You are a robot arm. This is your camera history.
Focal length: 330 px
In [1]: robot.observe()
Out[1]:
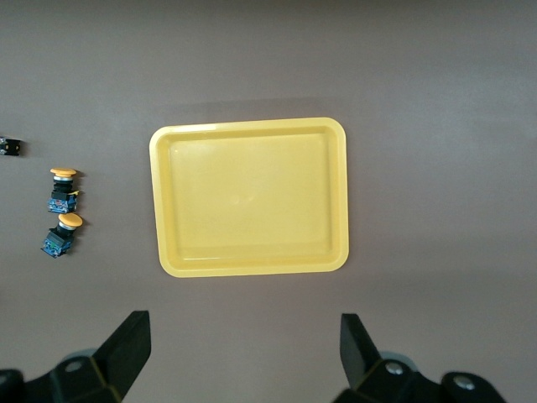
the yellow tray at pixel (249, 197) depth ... 58.6 centimeters
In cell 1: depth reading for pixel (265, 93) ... 56.4 centimeters
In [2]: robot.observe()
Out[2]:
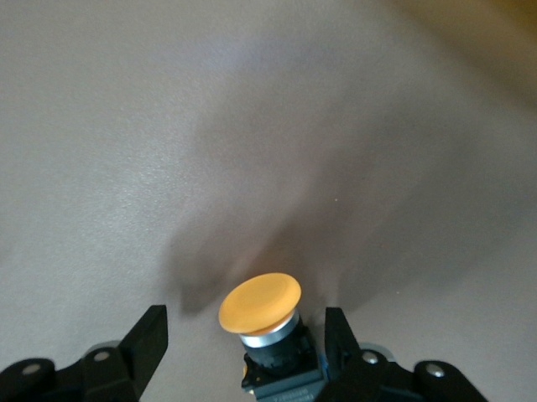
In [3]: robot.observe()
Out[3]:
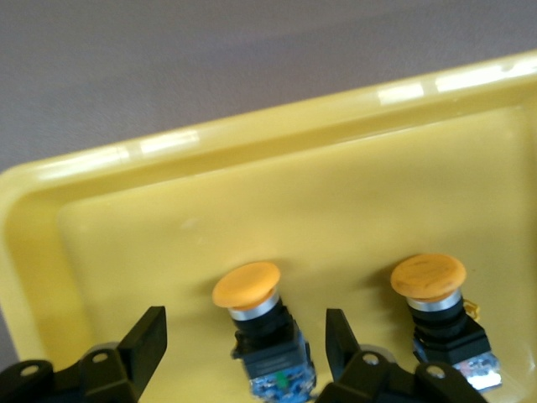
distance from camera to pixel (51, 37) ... 17.7 centimeters
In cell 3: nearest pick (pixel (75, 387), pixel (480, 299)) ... Pixel (75, 387)
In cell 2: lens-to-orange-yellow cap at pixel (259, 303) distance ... 14.0 centimeters
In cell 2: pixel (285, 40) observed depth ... 14.6 centimeters
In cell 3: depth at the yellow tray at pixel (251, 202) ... 19.2 centimeters
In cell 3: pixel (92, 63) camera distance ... 18.0 centimeters
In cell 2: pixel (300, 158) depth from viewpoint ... 15.5 centimeters
